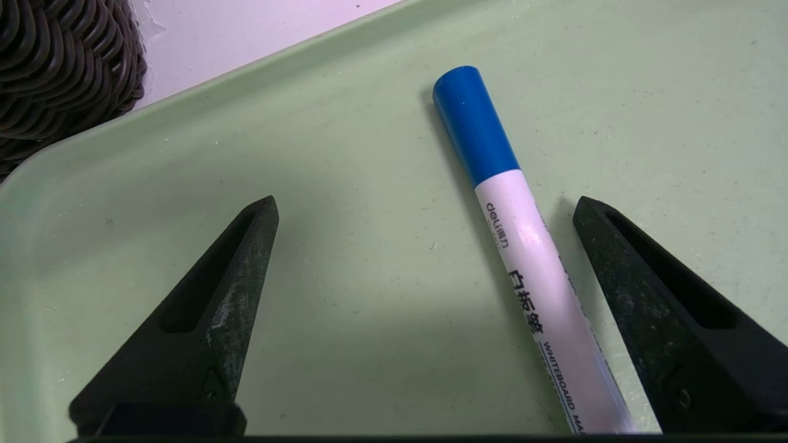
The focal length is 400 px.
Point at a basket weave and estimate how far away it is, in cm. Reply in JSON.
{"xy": [72, 63], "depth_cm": 11.6}
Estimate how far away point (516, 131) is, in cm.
13.3
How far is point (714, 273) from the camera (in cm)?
11.7
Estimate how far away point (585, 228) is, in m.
0.114
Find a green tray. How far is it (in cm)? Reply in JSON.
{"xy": [638, 85], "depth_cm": 13.2}
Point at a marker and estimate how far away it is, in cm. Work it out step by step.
Pixel: (578, 371)
Endpoints: (506, 267), (554, 246)
Size in pixels = √((554 − 506)² + (267 − 246)²) = 52 px
Actual size ≈ 1.4 cm
Distance = focal length × actual size / size in pixels = 400 × 1.4 / 52 = 10.8 cm
